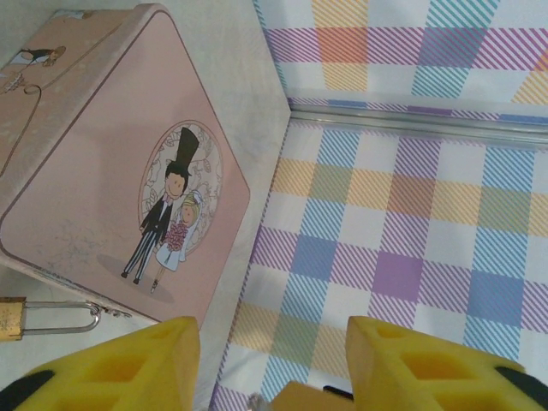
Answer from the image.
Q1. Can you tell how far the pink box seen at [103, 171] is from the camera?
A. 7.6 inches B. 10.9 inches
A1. A

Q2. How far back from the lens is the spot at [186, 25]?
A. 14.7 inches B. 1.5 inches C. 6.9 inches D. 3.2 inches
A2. A

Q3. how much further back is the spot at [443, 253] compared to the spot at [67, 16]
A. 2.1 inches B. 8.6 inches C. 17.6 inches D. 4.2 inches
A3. C

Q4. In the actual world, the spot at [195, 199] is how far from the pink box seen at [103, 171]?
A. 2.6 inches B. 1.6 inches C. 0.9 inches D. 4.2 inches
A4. D

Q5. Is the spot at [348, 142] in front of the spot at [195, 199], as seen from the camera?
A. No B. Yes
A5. A

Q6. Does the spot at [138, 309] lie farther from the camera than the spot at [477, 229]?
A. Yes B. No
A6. B

